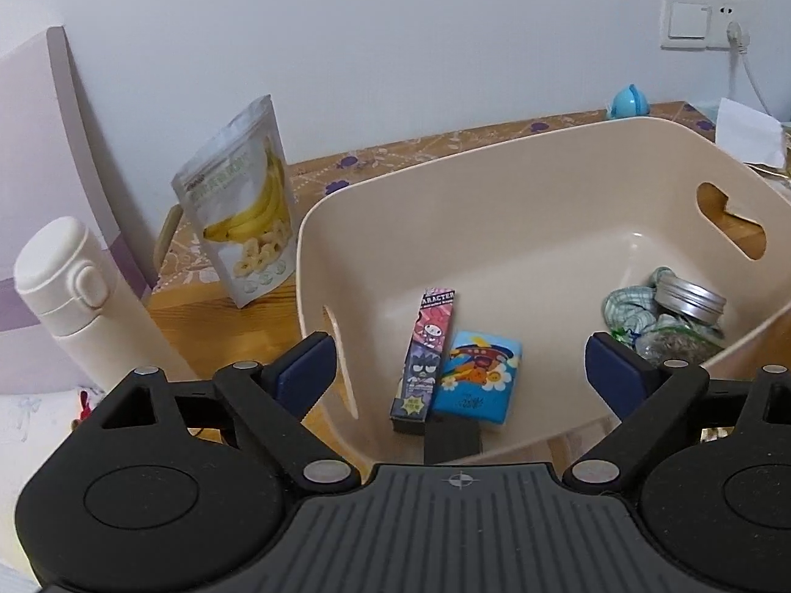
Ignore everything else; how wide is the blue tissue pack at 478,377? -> About 4.8 cm, judging by the image.
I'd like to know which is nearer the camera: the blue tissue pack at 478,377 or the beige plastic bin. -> That's the blue tissue pack.
